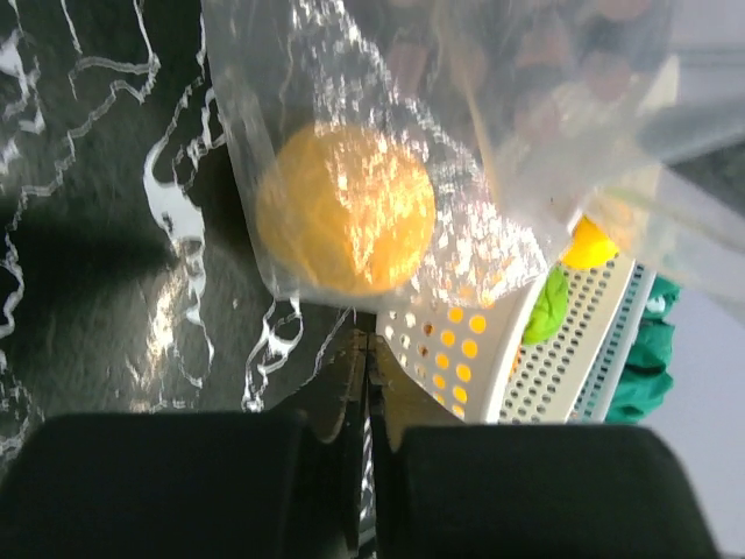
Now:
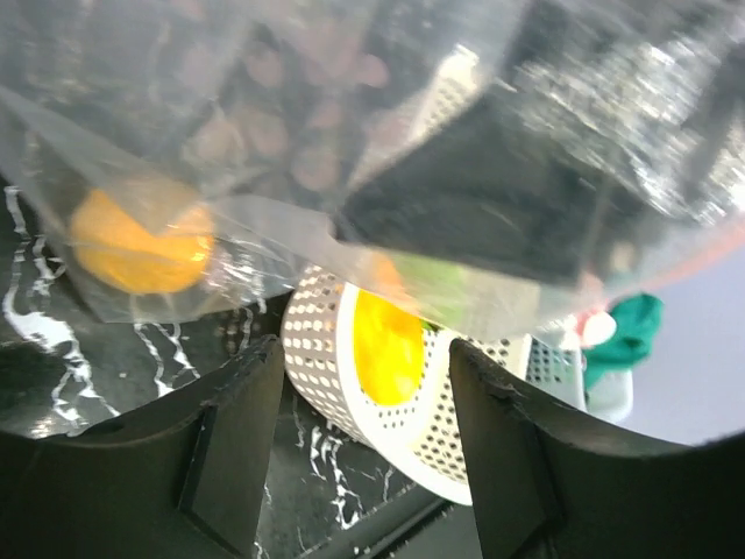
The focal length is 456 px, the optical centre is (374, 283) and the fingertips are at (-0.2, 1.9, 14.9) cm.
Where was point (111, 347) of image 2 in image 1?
[234, 266]
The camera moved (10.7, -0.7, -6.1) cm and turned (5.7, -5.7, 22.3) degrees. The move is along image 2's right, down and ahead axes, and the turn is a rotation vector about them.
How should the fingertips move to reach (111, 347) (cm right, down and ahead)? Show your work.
In image 1: (234, 266)
Lens distortion: small
With the camera's turn undone = (234, 266) rotated by (-5.7, 5.7, -22.3) degrees = (293, 355)
Disparity in x = 293 - 111 = 182 px
Pixels from centre = 293 - 374 = -81 px
Depth = (focal length * move right - pixels from centre * move ahead) / disparity = (456 * 10.7 - (-81) * (-6.1)) / 182 = (4879.2 - 494.1) / 182 = 4385.1 / 182 = 24.1 cm
Right of the camera: about -14.1 cm
Down from the camera: about 3.4 cm
Offset = (right, down, depth) - fingertips = (-14.1, 3.4, 24.1) - (-0.2, 1.9, 14.9) = (-13.9, 1.5, 9.2) cm
Between the fingers? no
